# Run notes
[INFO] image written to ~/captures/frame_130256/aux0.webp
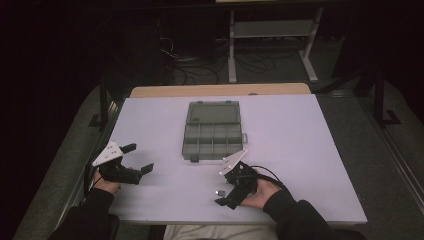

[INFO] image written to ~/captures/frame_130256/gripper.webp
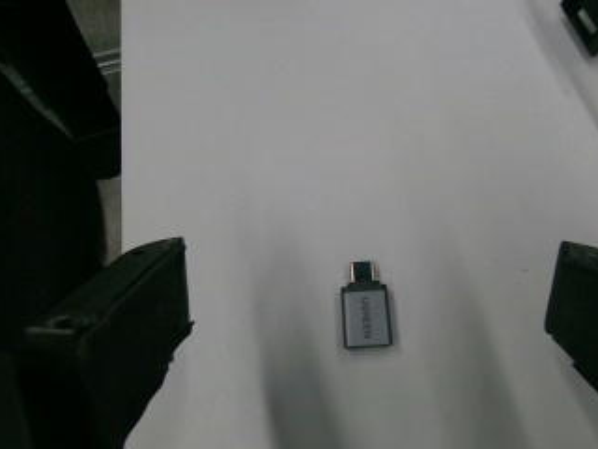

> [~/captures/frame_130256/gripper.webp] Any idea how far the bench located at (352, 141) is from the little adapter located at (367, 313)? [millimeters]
66 mm.
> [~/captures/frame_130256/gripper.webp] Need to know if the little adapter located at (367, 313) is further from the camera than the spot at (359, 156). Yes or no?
No.
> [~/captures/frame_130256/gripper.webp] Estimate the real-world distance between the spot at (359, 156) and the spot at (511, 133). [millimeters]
56 mm.
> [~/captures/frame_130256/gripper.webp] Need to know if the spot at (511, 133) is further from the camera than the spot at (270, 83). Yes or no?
No.
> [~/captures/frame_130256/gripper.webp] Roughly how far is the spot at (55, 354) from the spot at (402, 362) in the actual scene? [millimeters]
93 mm.
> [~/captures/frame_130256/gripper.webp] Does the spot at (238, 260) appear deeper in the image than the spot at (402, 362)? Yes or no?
Yes.
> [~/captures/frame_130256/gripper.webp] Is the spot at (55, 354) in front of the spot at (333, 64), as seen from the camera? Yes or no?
Yes.
